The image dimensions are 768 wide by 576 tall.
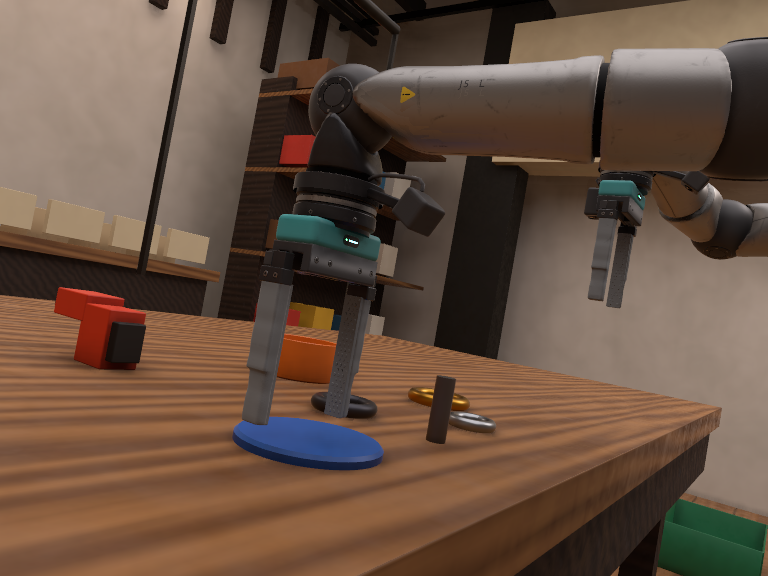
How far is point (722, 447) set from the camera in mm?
4381

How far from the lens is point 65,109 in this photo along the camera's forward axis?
4.12 metres

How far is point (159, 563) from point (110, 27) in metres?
4.90

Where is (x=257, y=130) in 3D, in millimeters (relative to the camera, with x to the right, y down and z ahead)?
(-999, -1244, 4684)

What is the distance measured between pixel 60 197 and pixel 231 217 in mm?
1530

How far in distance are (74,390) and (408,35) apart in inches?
260.92

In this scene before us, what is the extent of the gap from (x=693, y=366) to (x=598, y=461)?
448.1cm

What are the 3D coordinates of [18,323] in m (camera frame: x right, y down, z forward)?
(-0.563, 0.055, 0.913)

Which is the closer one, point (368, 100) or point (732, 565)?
point (368, 100)

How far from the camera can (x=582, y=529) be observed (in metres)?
0.68

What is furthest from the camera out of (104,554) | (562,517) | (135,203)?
(135,203)

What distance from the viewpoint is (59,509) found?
0.940ft

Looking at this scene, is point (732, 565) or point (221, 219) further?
point (221, 219)

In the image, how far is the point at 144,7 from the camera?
4490 mm

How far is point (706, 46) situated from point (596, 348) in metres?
2.40

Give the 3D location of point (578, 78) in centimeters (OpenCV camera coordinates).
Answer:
(11.9, -12.8, 36.3)

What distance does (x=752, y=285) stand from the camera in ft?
14.45

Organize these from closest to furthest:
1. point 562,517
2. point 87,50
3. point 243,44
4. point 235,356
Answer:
point 562,517
point 235,356
point 87,50
point 243,44

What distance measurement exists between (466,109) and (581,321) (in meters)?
4.97

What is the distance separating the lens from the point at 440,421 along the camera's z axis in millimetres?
587

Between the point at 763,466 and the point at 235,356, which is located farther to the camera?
the point at 763,466

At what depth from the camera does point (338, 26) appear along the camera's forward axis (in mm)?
6253

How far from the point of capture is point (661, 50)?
36.2 centimetres
